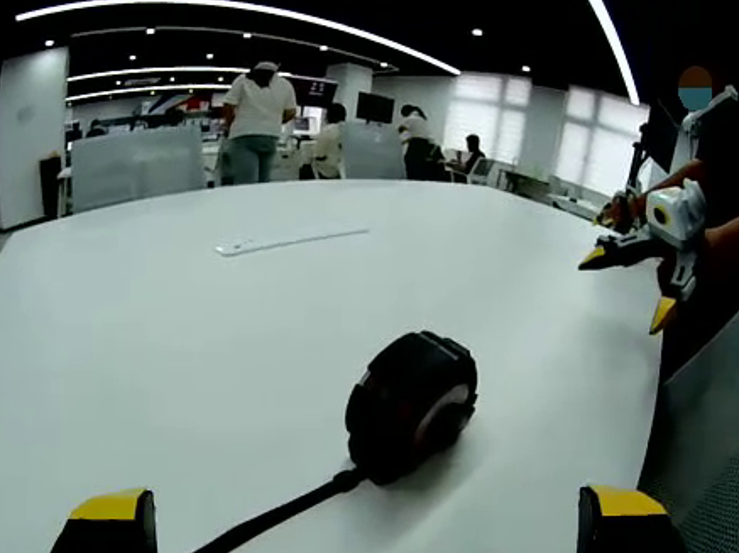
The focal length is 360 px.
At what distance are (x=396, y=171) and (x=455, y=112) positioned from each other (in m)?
5.36

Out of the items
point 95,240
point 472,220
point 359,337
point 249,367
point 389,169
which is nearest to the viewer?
point 249,367

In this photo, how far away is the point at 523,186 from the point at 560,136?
1.62 m

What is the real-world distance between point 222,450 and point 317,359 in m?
0.12

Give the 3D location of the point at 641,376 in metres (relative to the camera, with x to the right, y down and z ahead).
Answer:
(0.327, 0.110, 0.327)

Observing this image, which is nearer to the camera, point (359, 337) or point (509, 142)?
point (359, 337)

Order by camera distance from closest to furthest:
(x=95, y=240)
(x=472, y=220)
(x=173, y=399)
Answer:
1. (x=173, y=399)
2. (x=95, y=240)
3. (x=472, y=220)

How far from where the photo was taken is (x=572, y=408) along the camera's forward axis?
274 millimetres

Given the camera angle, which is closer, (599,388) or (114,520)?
(114,520)

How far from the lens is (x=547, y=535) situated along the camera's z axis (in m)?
0.16

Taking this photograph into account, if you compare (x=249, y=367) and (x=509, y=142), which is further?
(x=509, y=142)

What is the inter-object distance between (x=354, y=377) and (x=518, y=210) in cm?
118.0

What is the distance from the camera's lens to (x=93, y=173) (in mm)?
845

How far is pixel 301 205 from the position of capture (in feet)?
2.79

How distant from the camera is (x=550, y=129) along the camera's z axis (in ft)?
17.37

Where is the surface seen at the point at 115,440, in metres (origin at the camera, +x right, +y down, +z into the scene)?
(-0.183, 0.108, 0.188)

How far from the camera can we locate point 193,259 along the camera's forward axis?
49.2cm

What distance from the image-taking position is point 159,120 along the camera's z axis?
4423mm

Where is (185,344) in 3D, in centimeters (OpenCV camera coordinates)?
(-17.5, 5.9, 30.3)

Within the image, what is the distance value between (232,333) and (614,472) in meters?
0.36

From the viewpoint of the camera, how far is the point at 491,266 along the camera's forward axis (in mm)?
605

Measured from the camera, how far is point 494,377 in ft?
1.02

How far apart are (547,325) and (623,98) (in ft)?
20.63
